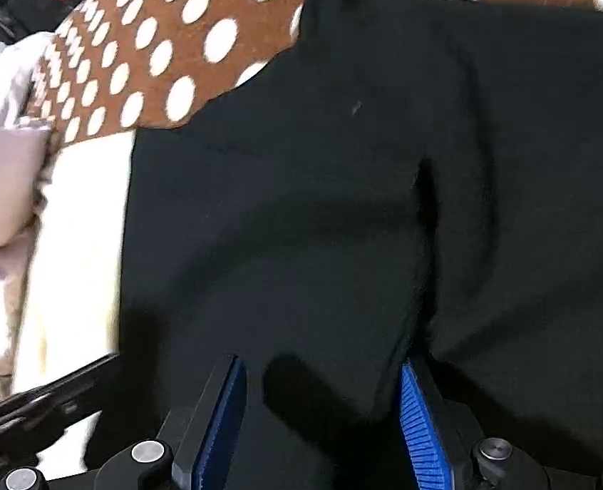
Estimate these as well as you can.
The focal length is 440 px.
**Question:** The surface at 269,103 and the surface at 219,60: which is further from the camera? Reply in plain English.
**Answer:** Of the surface at 269,103 and the surface at 219,60, the camera is farther from the surface at 219,60.

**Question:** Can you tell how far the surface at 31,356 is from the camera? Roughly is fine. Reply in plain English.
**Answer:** From where the picture was taken, the surface at 31,356 is about 34 cm away.

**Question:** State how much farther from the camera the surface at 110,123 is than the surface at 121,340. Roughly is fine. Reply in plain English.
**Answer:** The camera's distance to the surface at 110,123 is greater than its distance to the surface at 121,340 by 11 cm.

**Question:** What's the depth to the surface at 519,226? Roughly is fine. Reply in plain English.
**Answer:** The camera is separated from the surface at 519,226 by 10 cm.

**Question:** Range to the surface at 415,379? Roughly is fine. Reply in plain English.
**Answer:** The estimated depth of the surface at 415,379 from the camera is 10 cm.

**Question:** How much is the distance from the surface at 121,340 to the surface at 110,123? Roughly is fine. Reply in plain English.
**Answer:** Going straight from the surface at 121,340 to the surface at 110,123 covers 19 cm.

